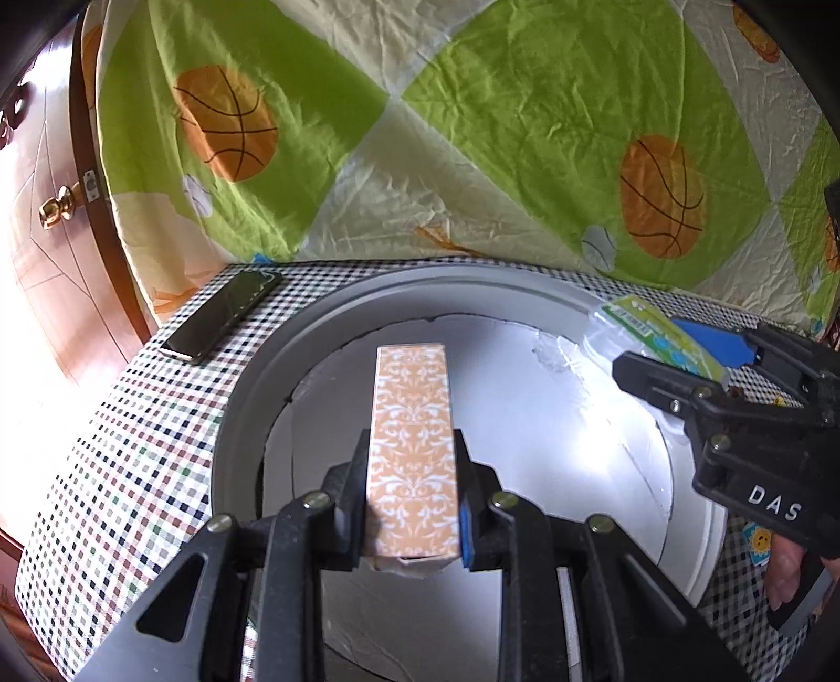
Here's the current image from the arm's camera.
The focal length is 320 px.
The width across the narrow orange damask-patterned carton works out to 2.5 centimeters.
Measured from the camera, the farther of the phone and the narrow orange damask-patterned carton is the phone.
From the round grey metal tray at (247, 420) to the phone at (223, 323) it is 18.0 centimeters.
